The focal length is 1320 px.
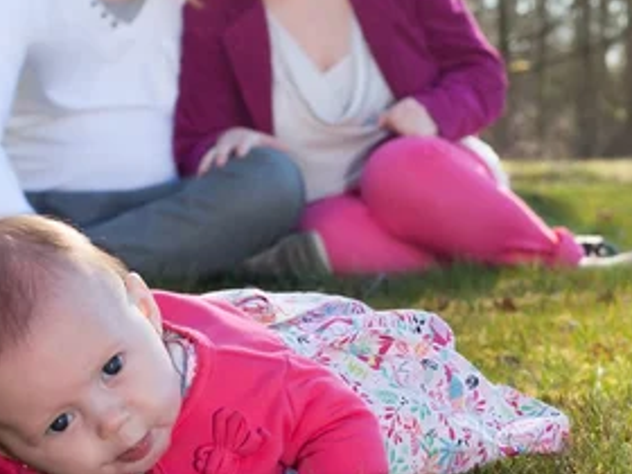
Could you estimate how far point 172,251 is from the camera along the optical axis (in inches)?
183

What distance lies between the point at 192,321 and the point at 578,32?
2784 centimetres

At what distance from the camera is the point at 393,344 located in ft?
8.44

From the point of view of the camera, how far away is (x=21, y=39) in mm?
4456

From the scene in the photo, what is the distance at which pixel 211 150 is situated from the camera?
16.0ft

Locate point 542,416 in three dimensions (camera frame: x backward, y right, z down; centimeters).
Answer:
(-266, 45, 35)

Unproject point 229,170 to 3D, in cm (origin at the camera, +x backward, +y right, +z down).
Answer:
(-469, -31, -24)

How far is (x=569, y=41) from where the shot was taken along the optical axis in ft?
99.0

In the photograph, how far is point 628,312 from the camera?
4097 mm

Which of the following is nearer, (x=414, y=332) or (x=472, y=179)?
(x=414, y=332)

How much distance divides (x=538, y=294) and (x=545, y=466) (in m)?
2.01

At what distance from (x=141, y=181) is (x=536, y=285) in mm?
1501

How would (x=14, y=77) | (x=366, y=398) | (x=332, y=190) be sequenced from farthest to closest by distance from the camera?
(x=332, y=190), (x=14, y=77), (x=366, y=398)

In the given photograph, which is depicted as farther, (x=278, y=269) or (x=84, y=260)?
(x=278, y=269)

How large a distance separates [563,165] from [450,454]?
470 inches

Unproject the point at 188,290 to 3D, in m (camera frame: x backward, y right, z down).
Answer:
(-4.48, -0.43, 0.18)

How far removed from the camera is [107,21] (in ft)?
15.4

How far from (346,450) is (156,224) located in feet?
8.26

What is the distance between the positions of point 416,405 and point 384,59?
2699 mm

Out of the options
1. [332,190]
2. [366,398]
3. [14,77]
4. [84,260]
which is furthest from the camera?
[332,190]

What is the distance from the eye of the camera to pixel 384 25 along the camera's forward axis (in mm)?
4916

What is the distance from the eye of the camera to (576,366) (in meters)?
3.41
